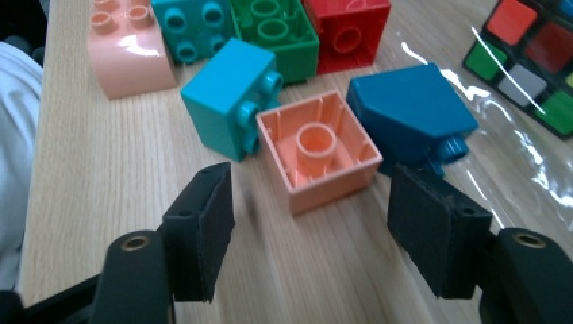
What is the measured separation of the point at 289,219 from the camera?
0.107m

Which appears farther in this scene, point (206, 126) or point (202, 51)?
point (202, 51)

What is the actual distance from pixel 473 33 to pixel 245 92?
0.136 metres

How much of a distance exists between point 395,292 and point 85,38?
0.190 metres

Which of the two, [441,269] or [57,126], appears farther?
[57,126]

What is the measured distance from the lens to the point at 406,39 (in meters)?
0.154

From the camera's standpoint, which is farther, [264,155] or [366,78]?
[264,155]

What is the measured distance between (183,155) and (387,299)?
0.092m

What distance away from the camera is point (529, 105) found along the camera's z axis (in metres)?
0.126

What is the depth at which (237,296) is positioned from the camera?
0.311 ft

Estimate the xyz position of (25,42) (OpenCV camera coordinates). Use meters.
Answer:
(-0.241, -0.110, 0.270)

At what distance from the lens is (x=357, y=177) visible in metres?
0.097

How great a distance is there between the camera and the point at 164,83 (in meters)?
0.135

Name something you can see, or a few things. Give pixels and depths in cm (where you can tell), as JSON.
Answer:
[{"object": "salmon brick", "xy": [318, 149]}, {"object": "dark blue brick", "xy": [408, 115], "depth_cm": 9.2}, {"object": "teal brick", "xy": [227, 97], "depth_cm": 9.5}]

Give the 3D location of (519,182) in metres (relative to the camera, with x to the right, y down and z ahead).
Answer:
(0.091, 0.008, 0.114)

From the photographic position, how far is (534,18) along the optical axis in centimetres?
11.0

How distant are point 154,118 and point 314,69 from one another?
74mm

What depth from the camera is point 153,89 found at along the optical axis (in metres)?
0.136
